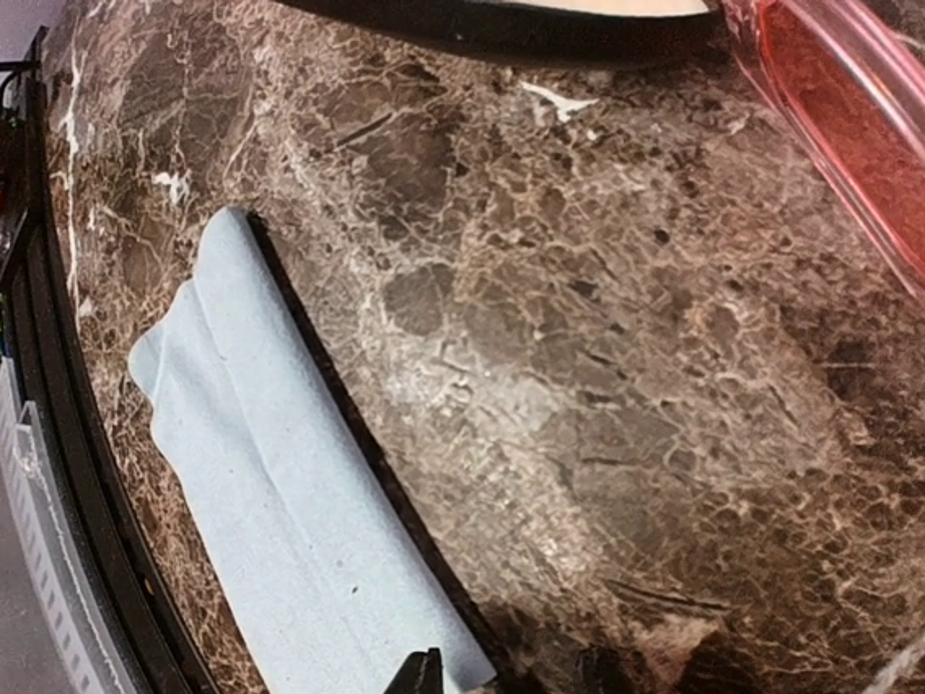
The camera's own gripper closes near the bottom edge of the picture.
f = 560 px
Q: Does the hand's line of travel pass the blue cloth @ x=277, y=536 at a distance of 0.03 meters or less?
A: No
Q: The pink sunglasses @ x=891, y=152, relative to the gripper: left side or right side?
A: Right
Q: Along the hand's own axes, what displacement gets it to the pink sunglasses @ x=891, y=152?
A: Right 6.9 centimeters, up 9.3 centimeters and forward 2.7 centimeters
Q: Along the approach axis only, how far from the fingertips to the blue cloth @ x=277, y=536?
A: 3.7 centimeters
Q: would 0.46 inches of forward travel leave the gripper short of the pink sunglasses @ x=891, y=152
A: Yes
